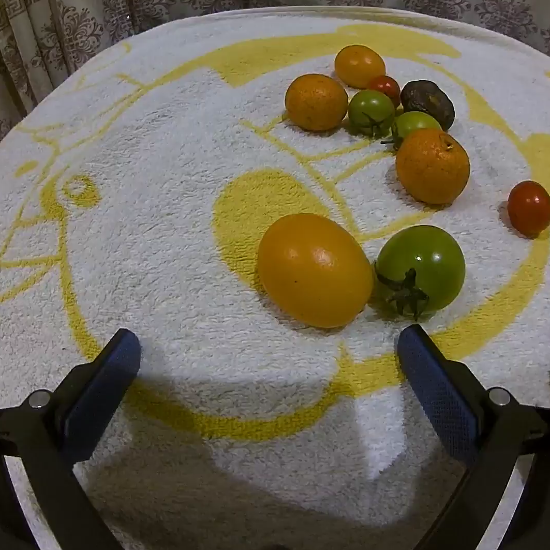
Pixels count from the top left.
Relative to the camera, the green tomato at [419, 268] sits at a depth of 9cm.
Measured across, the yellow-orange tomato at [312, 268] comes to 4cm.
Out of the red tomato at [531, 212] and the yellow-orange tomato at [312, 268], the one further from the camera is the red tomato.
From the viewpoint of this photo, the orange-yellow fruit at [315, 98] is 17cm away.
